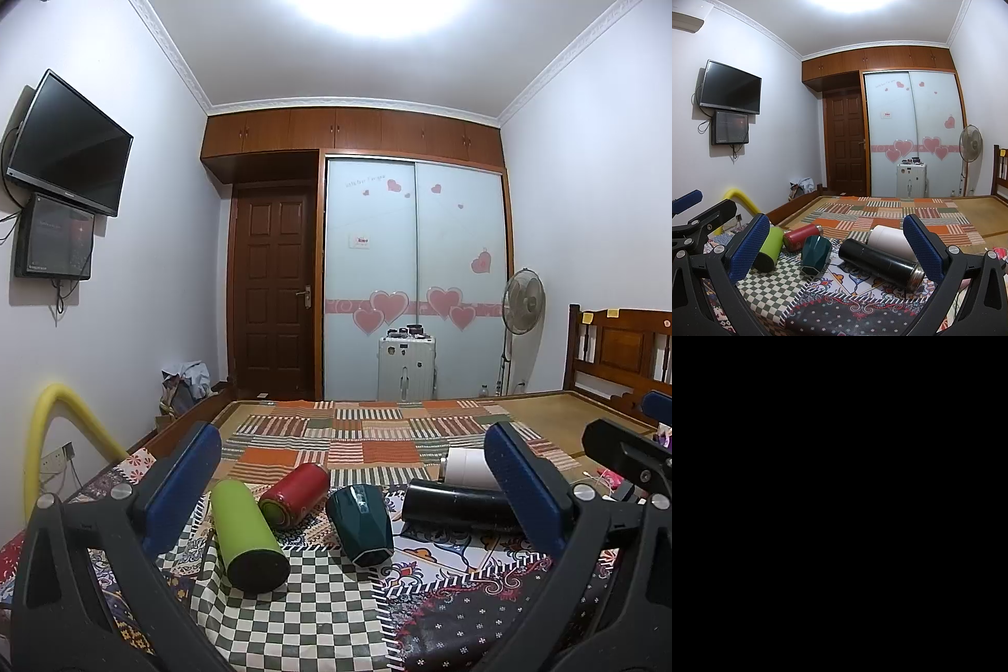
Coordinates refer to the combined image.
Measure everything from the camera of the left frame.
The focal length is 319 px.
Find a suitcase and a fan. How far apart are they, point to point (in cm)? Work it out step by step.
Suitcase: pixel (406, 366), depth ≈ 196.5 cm
Fan: pixel (522, 304), depth ≈ 181.8 cm
Offset in the image plane ≈ 84.2 cm
Depth offset = 196.5 - 181.8 = 14.7 cm
Total distance = sqrt(offset in the image plane^2 + depth offset^2) = sqrt(84.2^2 + 14.7^2) = 85.5 cm
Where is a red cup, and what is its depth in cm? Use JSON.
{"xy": [295, 494], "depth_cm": 36.7}
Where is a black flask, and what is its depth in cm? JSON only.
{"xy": [459, 507], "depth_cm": 32.5}
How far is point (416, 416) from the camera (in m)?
1.33
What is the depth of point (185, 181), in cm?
194.7
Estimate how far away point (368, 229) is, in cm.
227.8
